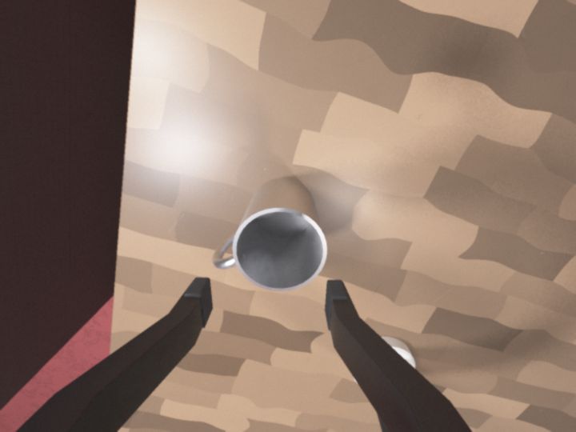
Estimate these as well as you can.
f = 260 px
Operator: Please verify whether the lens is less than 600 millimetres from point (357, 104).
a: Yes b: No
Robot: a
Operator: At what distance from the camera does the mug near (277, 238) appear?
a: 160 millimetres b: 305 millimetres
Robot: b
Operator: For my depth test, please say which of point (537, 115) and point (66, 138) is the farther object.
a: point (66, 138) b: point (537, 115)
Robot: a
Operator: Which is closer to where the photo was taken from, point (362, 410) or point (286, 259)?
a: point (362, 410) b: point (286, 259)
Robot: b
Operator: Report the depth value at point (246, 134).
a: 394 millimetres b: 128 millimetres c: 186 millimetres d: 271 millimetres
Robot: d
